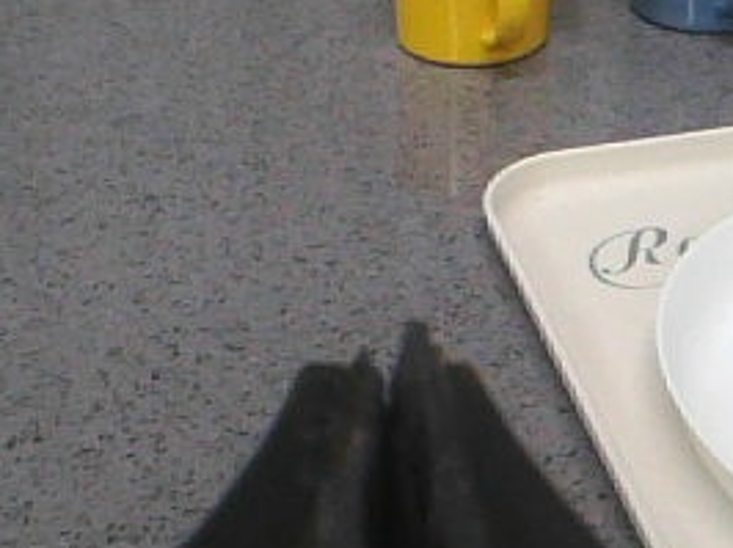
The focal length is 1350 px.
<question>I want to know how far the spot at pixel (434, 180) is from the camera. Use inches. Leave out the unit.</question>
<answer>19.4</answer>
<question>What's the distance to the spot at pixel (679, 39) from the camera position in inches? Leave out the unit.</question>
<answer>23.2</answer>
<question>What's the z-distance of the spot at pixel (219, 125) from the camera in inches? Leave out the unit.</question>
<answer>21.2</answer>
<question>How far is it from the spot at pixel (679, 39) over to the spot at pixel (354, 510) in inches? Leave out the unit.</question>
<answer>20.7</answer>
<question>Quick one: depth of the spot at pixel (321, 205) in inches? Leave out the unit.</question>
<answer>19.0</answer>
